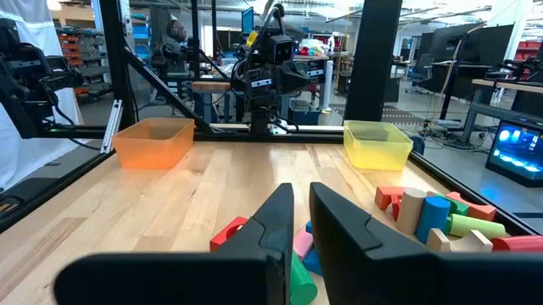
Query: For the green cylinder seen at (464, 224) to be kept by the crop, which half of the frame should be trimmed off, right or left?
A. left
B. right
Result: A.
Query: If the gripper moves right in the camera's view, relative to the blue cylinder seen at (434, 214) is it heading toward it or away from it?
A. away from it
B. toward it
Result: B.
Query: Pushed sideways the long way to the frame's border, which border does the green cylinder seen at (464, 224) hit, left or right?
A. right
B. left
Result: B.
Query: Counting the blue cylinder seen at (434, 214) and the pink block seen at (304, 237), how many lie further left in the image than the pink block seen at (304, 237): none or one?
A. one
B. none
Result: B.
